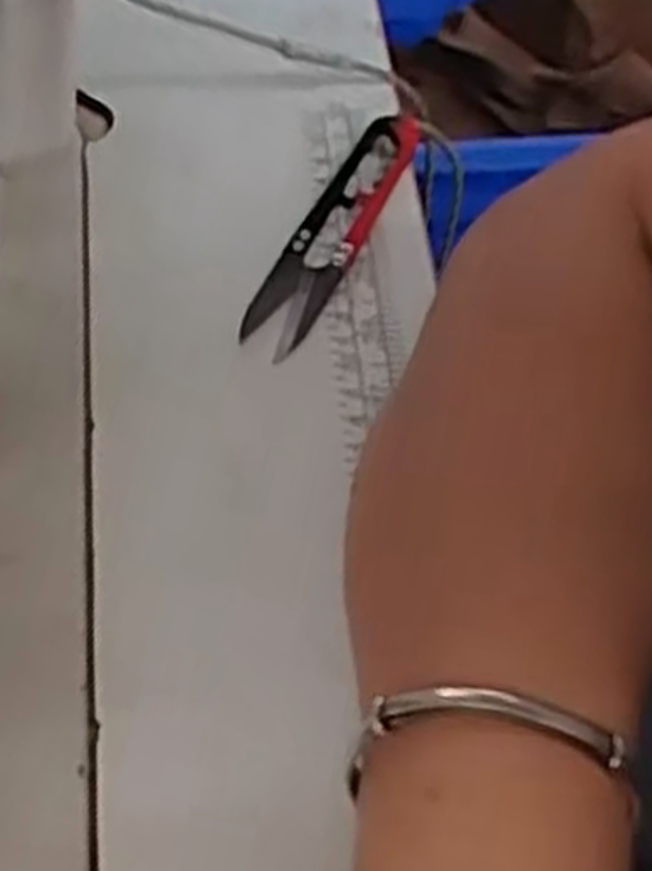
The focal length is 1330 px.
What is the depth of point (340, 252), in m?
0.434
